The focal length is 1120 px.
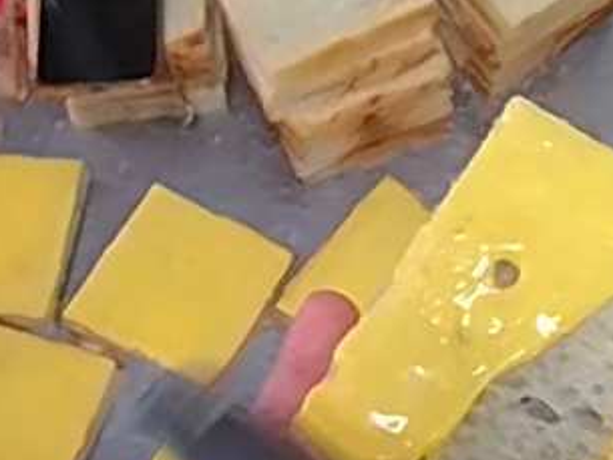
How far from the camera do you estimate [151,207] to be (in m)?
0.726

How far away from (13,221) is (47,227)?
2.2 cm

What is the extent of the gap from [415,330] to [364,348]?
14 mm

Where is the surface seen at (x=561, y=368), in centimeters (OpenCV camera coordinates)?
(6.5, 3.5, 28.3)

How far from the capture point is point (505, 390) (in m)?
0.283

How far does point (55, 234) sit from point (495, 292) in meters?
0.490

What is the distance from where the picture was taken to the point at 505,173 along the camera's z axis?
29.6 cm

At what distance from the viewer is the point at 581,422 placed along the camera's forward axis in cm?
27.8

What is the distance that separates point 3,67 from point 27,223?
12.2cm

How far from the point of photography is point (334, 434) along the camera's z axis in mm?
283

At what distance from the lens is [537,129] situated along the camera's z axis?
298 millimetres

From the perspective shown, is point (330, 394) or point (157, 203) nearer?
point (330, 394)

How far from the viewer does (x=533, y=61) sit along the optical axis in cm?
76.4

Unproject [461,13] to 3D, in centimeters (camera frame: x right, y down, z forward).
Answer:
(9.7, -13.5, 71.1)

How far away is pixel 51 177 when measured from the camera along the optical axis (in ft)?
2.426

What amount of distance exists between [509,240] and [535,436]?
52 mm

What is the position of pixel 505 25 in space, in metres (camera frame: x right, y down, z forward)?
(0.121, -0.123, 0.684)

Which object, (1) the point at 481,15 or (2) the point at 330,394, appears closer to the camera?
(2) the point at 330,394

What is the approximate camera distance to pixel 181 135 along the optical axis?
2.518 ft
